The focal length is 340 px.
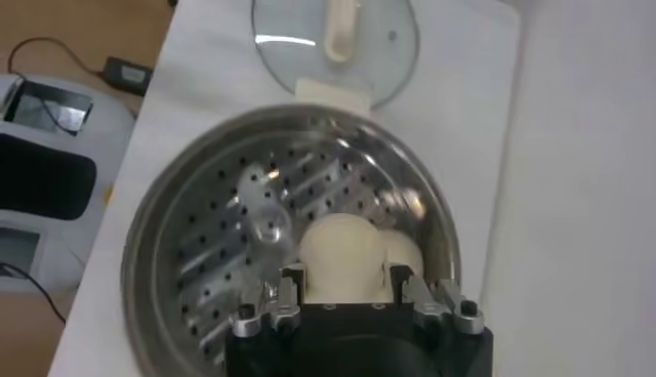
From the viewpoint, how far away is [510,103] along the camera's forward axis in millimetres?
626

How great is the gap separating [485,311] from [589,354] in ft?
0.50

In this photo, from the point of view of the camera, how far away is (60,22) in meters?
1.17

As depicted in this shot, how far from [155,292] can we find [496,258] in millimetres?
519

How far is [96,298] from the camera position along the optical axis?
1.456 ft

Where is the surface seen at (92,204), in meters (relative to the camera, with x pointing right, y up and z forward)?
(-0.632, -0.025, 0.889)

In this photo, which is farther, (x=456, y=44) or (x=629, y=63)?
(x=456, y=44)

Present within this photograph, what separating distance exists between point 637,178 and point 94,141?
3.770 feet

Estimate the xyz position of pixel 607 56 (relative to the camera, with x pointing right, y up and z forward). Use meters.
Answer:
(0.399, 0.199, 0.483)

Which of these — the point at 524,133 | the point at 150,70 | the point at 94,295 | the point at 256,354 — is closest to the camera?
the point at 256,354

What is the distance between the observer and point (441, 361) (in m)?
0.14

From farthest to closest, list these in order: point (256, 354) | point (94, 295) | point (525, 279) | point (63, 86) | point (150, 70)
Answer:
point (150, 70) → point (63, 86) → point (525, 279) → point (94, 295) → point (256, 354)

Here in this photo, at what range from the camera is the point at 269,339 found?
0.14 metres

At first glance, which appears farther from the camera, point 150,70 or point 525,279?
point 150,70

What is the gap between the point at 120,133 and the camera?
93.8 cm

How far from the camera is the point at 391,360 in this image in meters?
0.12

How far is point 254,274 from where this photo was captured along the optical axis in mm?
352

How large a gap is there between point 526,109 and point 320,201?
458 mm

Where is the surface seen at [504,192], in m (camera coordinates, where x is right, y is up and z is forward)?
(0.308, 0.005, 0.595)

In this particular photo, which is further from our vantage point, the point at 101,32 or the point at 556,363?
the point at 101,32

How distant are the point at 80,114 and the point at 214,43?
2.243 feet

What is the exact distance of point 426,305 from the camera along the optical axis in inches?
6.24

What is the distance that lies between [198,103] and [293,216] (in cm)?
26.0
